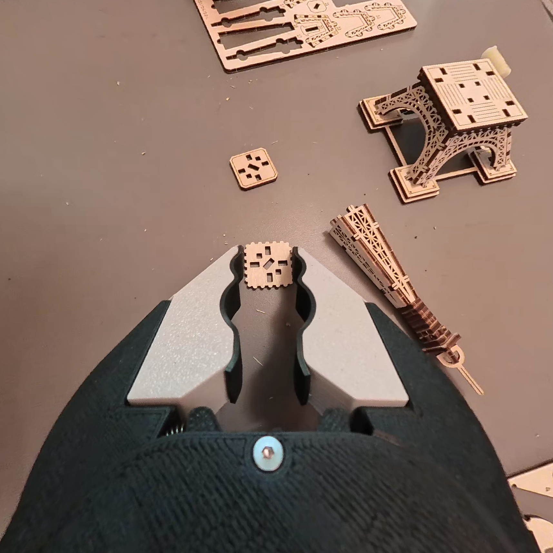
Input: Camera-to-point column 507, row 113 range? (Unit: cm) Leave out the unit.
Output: 15.0
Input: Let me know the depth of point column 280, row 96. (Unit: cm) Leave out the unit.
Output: 18.8
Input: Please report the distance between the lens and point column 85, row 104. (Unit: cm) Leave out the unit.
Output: 17.3
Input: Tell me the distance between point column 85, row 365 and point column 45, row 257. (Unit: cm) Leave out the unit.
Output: 6.7
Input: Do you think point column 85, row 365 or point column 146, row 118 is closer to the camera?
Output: point column 85, row 365
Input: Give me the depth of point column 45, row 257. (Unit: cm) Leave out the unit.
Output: 14.4
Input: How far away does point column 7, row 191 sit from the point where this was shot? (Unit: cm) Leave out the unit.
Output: 15.2
